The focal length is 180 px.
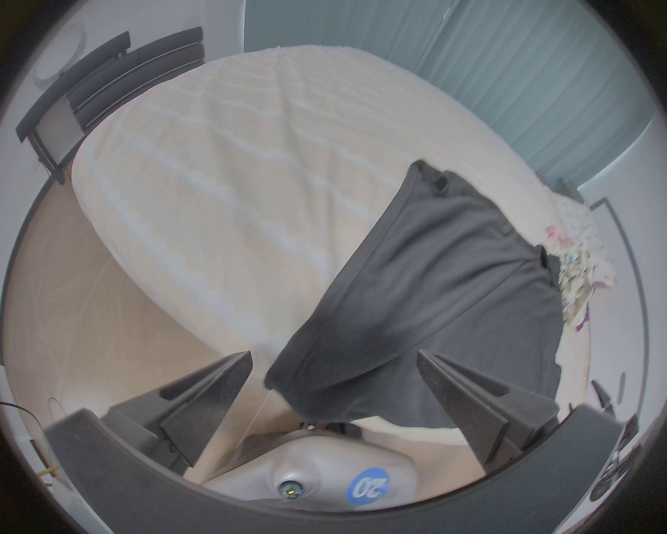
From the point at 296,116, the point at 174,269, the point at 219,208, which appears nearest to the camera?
the point at 174,269

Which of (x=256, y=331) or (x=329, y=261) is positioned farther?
(x=329, y=261)

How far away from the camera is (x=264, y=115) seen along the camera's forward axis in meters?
0.203

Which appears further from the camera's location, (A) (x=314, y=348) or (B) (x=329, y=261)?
(B) (x=329, y=261)

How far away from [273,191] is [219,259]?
0.273 feet

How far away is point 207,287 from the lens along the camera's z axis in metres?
0.126

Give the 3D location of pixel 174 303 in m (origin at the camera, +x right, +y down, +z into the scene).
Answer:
(-0.142, 0.033, 0.128)

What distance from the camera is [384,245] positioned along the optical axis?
0.557 ft

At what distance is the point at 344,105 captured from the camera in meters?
0.263

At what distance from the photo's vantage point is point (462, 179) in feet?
0.865

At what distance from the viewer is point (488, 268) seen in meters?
0.206

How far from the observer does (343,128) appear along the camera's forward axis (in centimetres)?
23.3

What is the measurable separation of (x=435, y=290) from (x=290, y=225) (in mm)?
155

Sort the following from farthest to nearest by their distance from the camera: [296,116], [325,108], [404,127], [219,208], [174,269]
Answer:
[404,127]
[325,108]
[296,116]
[219,208]
[174,269]

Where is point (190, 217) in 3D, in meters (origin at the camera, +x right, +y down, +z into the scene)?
(-0.131, -0.045, 0.137)

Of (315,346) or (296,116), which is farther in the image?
(296,116)

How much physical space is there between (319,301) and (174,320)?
146mm

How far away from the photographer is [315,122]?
8.79 inches

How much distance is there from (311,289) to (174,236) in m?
0.133

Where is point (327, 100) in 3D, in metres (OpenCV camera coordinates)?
(-0.010, -0.306, 0.259)

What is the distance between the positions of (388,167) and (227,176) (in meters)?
0.199

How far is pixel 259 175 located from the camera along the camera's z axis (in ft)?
0.548

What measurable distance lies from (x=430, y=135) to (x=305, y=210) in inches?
14.26
